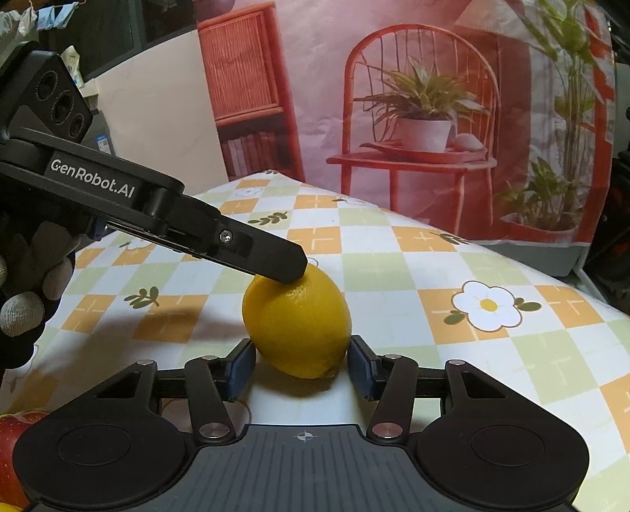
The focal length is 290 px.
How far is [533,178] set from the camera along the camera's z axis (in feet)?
2.006

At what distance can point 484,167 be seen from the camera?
2.084ft

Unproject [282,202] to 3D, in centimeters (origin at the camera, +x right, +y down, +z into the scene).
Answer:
(-2.5, -9.9, 38.9)

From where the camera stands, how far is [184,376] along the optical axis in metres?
0.086

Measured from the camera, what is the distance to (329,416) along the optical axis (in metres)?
0.138

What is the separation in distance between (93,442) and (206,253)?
0.276 ft

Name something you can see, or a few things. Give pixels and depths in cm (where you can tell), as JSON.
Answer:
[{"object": "lemon", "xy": [297, 323], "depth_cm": 11.9}, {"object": "table", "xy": [512, 355], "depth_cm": 14.4}, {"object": "apple", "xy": [12, 433]}]

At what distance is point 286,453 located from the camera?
0.171 ft

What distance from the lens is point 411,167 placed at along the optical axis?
26.72 inches

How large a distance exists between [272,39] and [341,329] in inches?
27.88

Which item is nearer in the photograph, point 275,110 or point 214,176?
point 275,110

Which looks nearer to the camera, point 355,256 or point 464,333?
point 464,333

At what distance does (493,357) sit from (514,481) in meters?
0.138

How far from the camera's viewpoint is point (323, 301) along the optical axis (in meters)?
0.124

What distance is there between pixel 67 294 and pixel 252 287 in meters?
0.299

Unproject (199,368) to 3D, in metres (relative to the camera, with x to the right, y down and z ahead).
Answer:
(-0.032, 0.029, 0.086)

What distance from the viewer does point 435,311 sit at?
0.189 metres

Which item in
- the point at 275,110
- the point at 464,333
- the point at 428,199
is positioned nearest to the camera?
the point at 464,333
